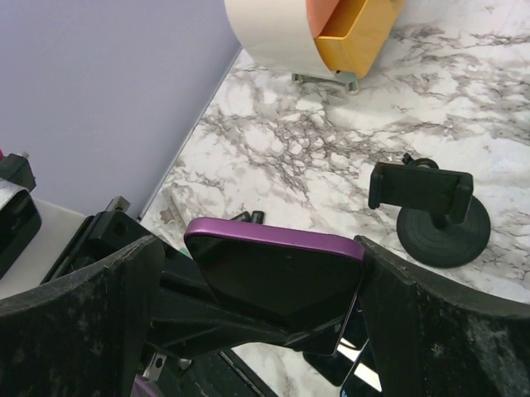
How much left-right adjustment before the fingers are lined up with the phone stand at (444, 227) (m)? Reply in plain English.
Centering the tool tip on the phone stand at (444, 227) calls for a sideways translation of 0.237 metres right.
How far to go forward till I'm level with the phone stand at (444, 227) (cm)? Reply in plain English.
The fingertips would come level with the phone stand at (444, 227) after a forward move of 16.3 centimetres.
